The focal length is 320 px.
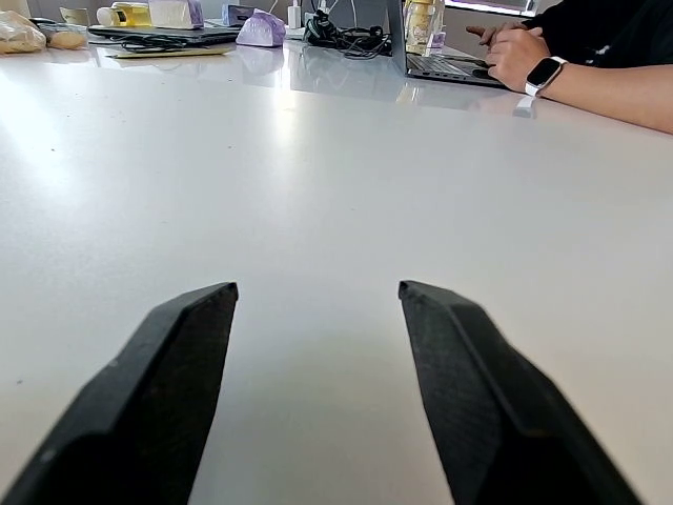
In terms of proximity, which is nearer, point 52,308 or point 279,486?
point 279,486

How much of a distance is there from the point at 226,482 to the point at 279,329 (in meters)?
0.05

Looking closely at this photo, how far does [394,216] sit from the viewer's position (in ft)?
0.59

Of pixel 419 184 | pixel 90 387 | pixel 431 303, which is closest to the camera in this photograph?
pixel 90 387

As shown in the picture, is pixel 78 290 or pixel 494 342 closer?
pixel 494 342

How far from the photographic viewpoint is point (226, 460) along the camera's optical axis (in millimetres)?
76

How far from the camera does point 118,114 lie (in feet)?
0.84

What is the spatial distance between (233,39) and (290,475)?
90.4 cm

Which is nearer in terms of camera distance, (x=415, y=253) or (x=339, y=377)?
(x=339, y=377)

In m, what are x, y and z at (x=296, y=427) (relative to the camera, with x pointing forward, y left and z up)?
(0.084, 0.009, -0.041)

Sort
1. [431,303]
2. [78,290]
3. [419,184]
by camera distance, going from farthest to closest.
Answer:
1. [419,184]
2. [78,290]
3. [431,303]

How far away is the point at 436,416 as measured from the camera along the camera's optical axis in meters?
0.08

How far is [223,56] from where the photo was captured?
0.54 m

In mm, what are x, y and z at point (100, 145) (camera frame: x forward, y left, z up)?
(207, 149, 81)

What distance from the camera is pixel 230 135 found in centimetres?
24.4

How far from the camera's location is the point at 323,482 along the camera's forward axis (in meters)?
0.08

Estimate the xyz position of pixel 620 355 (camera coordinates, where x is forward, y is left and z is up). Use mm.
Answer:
(120, -109, -32)

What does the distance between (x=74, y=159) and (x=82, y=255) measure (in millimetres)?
100

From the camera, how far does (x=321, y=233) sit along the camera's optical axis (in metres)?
0.16

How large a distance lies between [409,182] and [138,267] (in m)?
0.17

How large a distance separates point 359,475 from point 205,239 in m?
0.11

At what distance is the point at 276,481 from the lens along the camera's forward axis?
7.4cm
